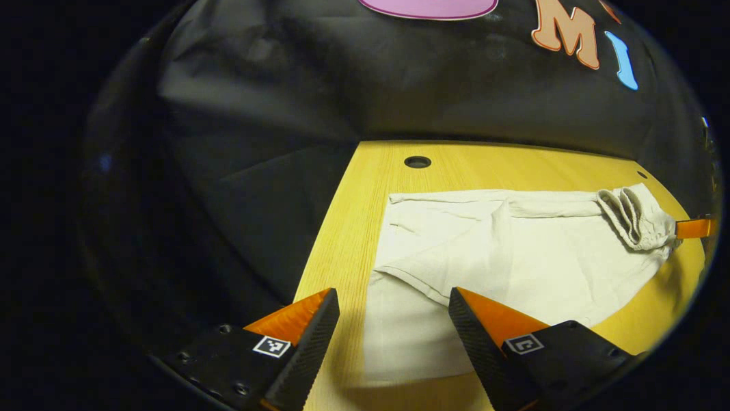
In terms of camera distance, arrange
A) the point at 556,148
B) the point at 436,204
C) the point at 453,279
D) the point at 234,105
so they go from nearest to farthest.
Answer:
the point at 453,279 < the point at 436,204 < the point at 234,105 < the point at 556,148

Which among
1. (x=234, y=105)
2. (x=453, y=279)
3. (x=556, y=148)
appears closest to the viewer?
(x=453, y=279)

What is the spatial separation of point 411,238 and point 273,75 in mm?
416

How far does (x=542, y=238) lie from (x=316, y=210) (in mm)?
516

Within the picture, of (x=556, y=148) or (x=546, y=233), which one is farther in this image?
(x=556, y=148)

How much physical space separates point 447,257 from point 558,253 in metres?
0.145

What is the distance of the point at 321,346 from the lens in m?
0.097

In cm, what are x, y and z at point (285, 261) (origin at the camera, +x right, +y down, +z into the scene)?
(-23.0, 17.9, 57.8)

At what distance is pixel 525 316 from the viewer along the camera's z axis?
0.081 metres

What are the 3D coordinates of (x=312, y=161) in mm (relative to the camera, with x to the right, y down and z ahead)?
(-128, -119, 507)

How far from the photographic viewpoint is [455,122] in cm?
42.8

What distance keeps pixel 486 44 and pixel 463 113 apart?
0.195 meters

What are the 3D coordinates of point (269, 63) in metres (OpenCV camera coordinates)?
(-0.196, -0.303, 0.307)

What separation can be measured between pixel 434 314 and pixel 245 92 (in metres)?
0.501

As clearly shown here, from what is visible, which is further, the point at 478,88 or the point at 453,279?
the point at 478,88

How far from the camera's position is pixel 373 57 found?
0.324 meters

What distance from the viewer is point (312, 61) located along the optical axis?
12.89 inches

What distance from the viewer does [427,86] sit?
36.8 cm

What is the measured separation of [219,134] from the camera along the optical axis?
0.371 metres

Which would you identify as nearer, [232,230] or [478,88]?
[478,88]

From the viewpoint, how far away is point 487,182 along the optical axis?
333 mm

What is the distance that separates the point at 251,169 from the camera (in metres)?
0.454

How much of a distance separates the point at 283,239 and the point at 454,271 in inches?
18.70
